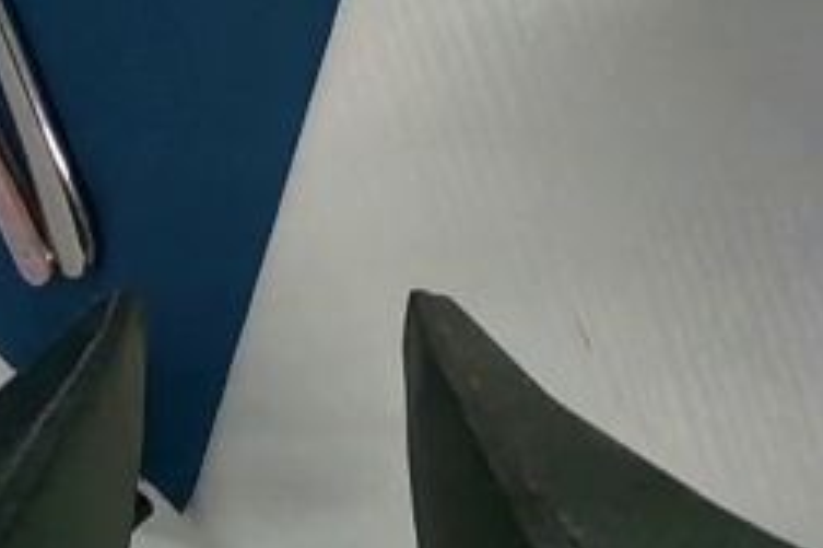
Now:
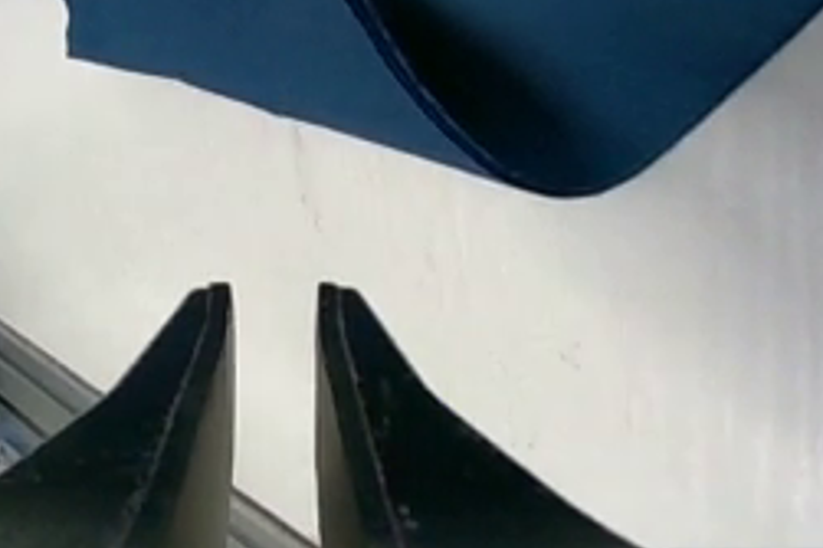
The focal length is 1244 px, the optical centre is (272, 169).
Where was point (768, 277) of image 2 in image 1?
[379, 343]
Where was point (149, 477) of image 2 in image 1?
on the gripper
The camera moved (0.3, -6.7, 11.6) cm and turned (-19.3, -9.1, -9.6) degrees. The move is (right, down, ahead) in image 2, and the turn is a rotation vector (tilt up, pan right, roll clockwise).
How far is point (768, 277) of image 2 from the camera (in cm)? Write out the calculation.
In image 1: (379, 343)
Lens distortion: small
Without the rotation = (379, 343) rotated by (19.3, 9.1, 9.6) degrees = (589, -47)
Shift in y = -47 - 277 = -324 px
Pixels from centre = -47 - 169 = -216 px
Depth = (focal length * move down - pixels from centre * move ahead) / shift = (1244 * (-6.7) - (-216) * 11.6) / (-324) = (-8334.8 - (-2505.6)) / (-324) = -5829.2 / (-324) = 18.0 cm
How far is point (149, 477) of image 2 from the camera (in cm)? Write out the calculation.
In image 1: it moves with the camera, so can't triangulate
Depth ~ 8.7 cm
